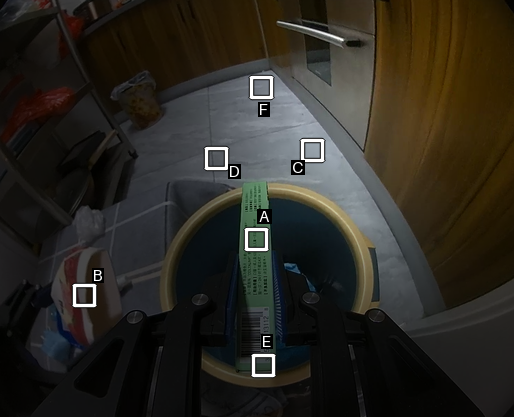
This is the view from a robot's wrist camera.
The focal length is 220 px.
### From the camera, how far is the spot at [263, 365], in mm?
77 millimetres

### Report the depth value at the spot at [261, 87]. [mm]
1100 millimetres

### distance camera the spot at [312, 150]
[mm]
718 millimetres

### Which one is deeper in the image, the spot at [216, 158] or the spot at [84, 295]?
The spot at [216, 158]

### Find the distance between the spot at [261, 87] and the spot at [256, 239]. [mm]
1206 millimetres

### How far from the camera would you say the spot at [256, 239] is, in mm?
125 millimetres

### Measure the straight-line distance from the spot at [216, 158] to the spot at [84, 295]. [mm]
736 millimetres

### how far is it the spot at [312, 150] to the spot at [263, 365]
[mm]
724 millimetres

